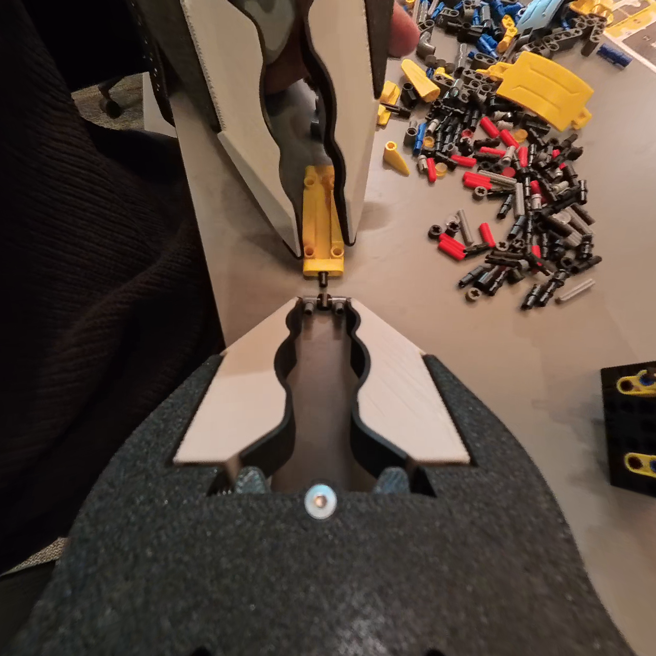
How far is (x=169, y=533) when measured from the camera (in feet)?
0.156

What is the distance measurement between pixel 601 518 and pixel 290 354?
162 mm

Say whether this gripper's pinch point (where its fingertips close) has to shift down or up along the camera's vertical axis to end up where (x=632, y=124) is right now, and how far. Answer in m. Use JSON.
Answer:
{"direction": "up", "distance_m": 0.126}

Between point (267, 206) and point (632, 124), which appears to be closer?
point (267, 206)

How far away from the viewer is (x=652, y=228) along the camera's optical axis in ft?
0.552

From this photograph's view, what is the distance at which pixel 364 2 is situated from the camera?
10.9 cm

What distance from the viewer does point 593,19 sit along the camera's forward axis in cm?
20.6

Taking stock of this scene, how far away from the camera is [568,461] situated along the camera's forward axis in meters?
0.134

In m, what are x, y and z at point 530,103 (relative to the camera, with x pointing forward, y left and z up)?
(0.179, -0.132, 0.147)

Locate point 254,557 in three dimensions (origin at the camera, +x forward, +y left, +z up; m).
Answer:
(0.045, 0.012, -0.038)

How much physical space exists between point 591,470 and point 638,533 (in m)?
0.029

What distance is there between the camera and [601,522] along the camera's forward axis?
0.127m

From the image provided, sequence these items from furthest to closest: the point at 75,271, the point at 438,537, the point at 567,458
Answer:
1. the point at 75,271
2. the point at 567,458
3. the point at 438,537

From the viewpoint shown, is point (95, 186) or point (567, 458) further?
point (95, 186)

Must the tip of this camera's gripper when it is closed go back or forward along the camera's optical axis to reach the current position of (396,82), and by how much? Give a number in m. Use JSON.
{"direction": "forward", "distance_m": 0.050}

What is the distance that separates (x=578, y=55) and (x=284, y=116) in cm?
22.7

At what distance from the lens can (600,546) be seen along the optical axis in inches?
4.90

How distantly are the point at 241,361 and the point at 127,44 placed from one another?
36.0 cm

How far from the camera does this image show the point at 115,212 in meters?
0.179

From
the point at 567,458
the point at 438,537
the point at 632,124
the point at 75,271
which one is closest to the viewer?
the point at 438,537

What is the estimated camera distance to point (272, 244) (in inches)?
6.60

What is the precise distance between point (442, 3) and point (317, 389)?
311 millimetres

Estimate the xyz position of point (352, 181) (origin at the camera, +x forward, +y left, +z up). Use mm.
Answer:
(135, -12, 72)

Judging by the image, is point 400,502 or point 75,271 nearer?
point 400,502

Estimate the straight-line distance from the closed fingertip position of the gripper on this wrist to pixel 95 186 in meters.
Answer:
0.164

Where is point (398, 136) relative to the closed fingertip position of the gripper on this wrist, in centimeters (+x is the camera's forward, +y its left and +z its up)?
(3.6, -4.8, 11.7)

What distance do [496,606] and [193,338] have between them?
222 mm
